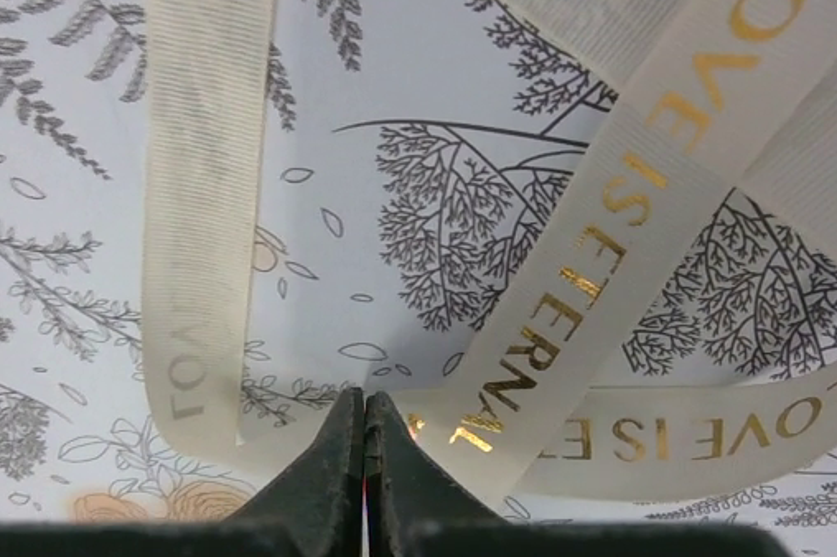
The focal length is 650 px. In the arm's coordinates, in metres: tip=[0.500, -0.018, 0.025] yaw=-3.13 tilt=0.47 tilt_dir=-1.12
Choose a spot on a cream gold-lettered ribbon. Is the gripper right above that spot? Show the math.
Cream gold-lettered ribbon: at (717, 43)
Where the gripper would land: (371, 387)
Error right in the image ≈ 0.060 m
Error up in the image ≈ 0.077 m
Image right, in the arm's axes = (cos(yaw), sin(yaw)) = (cos(-3.13), sin(-3.13)) = (-1.000, -0.012)
Image up, in the arm's axes = (-sin(yaw), cos(yaw)) = (0.012, -1.000)
Move = error right * image right + error up * image up = 0.060 * (-1.000, -0.012) + 0.077 * (0.012, -1.000) = (-0.059, -0.078) m
Target = tip + move = (0.500, -0.018) + (-0.059, -0.078) = (0.441, -0.096) m
Distance to move = sqrt((-0.059)^2 + (-0.078)^2) = 0.098 m
Lined up (within 0.02 m)? 0.098 >= 0.02, so no
